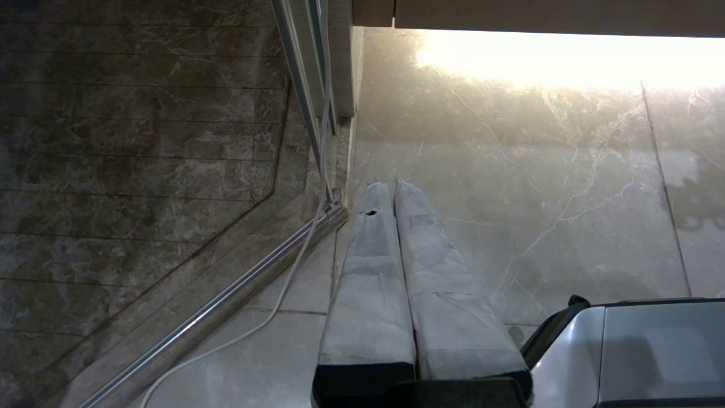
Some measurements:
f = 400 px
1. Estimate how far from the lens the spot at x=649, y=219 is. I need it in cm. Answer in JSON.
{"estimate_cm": 66.6}
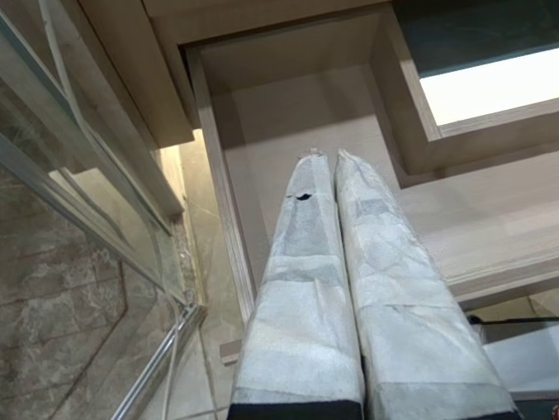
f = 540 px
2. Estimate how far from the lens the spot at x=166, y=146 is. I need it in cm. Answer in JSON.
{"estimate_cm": 81.6}
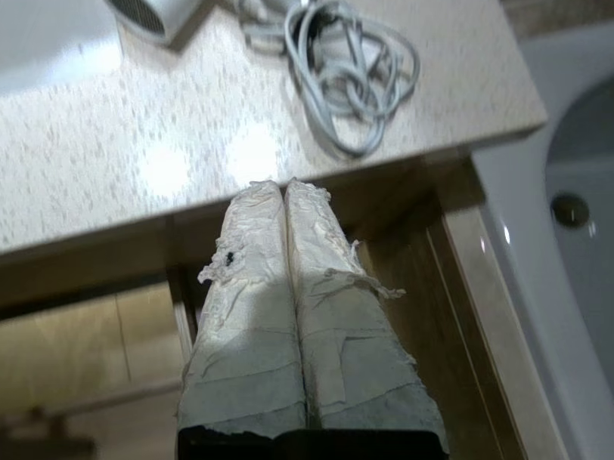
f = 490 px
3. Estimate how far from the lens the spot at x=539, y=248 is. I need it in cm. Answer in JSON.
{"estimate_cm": 61.5}
